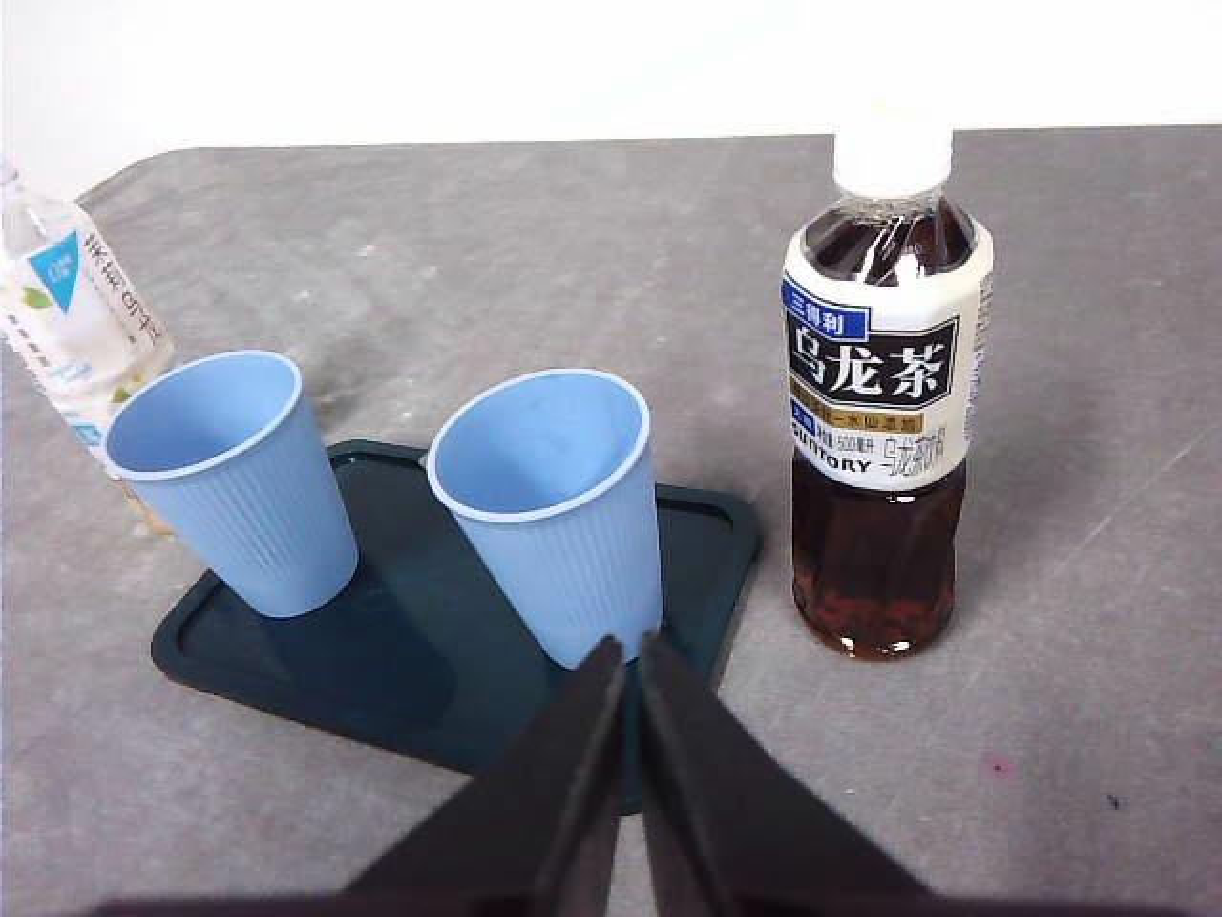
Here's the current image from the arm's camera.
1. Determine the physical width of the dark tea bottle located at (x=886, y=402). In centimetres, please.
I'd estimate 5.4 centimetres.
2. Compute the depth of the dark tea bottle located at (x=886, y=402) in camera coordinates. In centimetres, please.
24.9 centimetres or so.
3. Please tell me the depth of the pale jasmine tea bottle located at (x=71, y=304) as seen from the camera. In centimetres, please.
Maybe 40.1 centimetres.
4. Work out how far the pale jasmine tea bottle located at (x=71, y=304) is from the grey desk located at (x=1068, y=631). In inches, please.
Just about 17.9 inches.
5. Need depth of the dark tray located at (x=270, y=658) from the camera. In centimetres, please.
The dark tray located at (x=270, y=658) sits about 39.4 centimetres away.
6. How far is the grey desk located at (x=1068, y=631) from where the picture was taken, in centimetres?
Estimated at 33.6 centimetres.
